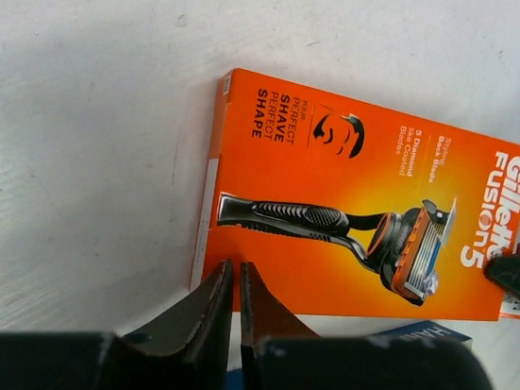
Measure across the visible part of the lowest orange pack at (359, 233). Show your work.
True size ≈ 9.7 cm
Endpoints: (338, 314), (392, 111)
Apparent size = √((392 − 338)² + (314 − 111)²) = 210 px
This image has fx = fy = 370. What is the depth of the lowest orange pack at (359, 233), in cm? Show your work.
Distance from the camera = focal length × true size / apparent size = 370 × 9.7 / 210 = 17.1 cm
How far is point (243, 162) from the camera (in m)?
0.152
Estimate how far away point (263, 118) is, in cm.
15.2
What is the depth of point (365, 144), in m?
0.168
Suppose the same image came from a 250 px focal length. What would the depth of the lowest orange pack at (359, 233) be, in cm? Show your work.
Distance from the camera = focal length × true size / apparent size = 250 × 9.7 / 210 = 11.5 cm
